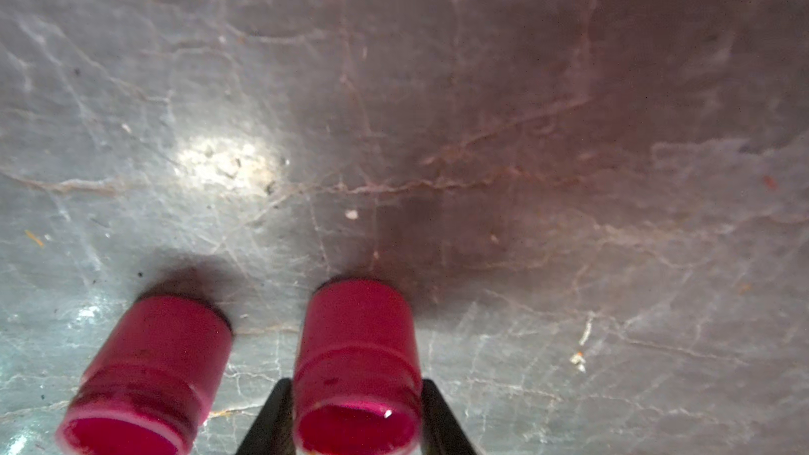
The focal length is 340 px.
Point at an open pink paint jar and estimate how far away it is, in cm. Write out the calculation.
Position in the image: (355, 332)
Opposite edges: (294, 373), (420, 373)
Apparent size = 420 − 294 = 126 px
Actual size ≈ 3.1 cm
Depth = focal length × actual size / apparent size = 340 × 3.1 / 126 = 8.4 cm
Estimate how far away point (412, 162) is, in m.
0.078
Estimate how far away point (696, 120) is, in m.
0.072
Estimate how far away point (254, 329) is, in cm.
10.8
